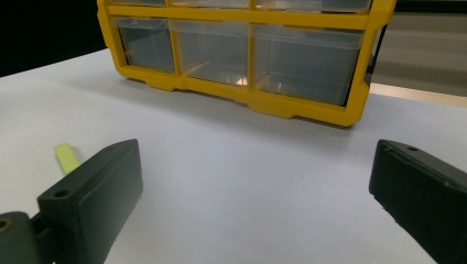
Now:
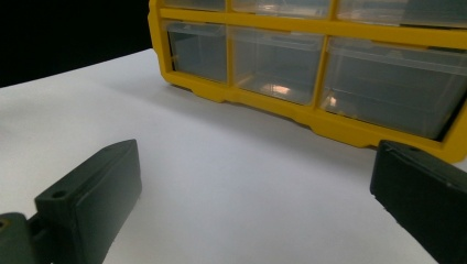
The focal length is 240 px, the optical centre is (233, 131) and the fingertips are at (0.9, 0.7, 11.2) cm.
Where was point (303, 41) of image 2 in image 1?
[233, 29]
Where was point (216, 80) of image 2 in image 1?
[167, 71]
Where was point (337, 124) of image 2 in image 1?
[269, 100]
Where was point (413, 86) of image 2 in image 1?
[321, 62]
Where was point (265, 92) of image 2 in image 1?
[209, 78]
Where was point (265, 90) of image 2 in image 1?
[210, 76]
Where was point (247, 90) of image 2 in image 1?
[194, 78]
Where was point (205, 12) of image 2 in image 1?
[149, 8]
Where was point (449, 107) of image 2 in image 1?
[347, 77]
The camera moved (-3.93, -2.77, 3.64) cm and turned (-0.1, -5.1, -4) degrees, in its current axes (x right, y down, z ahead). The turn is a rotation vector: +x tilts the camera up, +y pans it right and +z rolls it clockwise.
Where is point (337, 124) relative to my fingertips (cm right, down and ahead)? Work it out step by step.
Same point in image 1: (269, 100)
Lens distortion: small
Corrected for the turn = (269, 100) rotated by (0.1, 5.1, 4) degrees = (293, 102)
Disparity in x = 293 − 337 = -44 px
Pixels from centre = 293 − 233 = 60 px
Depth = (focal length × move right − pixels from centre × move ahead) / disparity = (240 × (-3.93) − 60 × 3.64) / (-44) = (-943.2 − 218.4) / (-44) = -1161.6 / (-44) = 26.4 cm
Right of the camera = (x − centre x) × depth / focal length = (337 − 233) × 26.4 / 240 = 11.4 cm
Down from the camera = (y − centre y) × depth / focal length = (124 − 131) × 26.4 / 240 = -0.8 cm
From the fingertips = (right, down, depth) − fingertips = (11.4, -0.8, 26.4) − (0.9, 0.7, 11.2) = (10.5, -1.5, 15.2) cm
Between the fingers? no
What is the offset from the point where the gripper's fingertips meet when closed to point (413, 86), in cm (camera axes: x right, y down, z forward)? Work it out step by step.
Same point in image 1: (321, 62)
Lens distortion: small
Corrected for the turn = (321, 62) rotated by (0.1, 5.1, 4) degrees = (351, 66)
Disparity in x = 351 − 413 = -62 px
Pixels from centre = 351 − 233 = 118 px
Depth = (focal length × move right − pixels from centre × move ahead) / disparity = (240 × (-3.93) − 118 × 3.64) / (-62) = (-943.2 − 429.52) / (-62) = -1372.72 / (-62) = 22.1 cm
Right of the camera ≈ 16.8 cm
Down from the camera ≈ -4.2 cm
From the fingertips = (right, down, depth) − fingertips = (16.8, -4.2, 22.1) − (0.9, 0.7, 11.2) = (15.9, -4.9, 10.9) cm
Between the fingers? no
